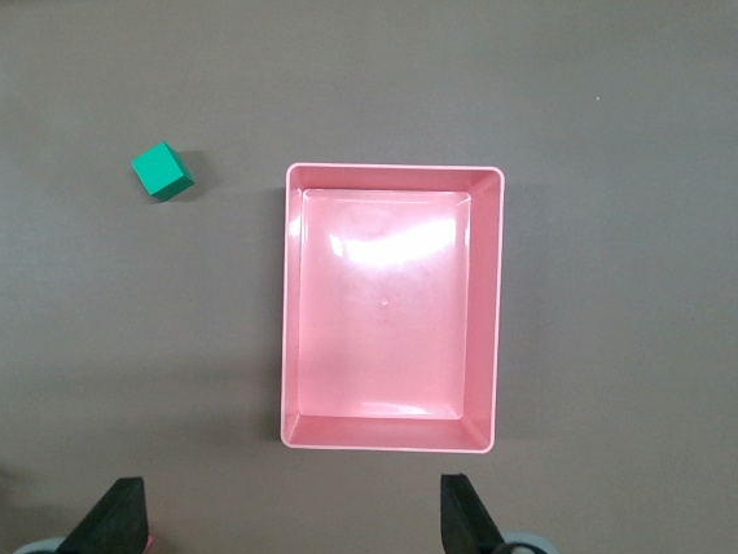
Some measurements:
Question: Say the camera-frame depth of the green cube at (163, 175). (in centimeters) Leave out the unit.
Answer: 61.0

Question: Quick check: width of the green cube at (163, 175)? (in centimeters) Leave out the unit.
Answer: 5.6

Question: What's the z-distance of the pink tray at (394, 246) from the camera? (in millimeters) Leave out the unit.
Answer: 656

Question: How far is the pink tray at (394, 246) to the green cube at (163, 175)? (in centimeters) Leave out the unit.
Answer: 30.2

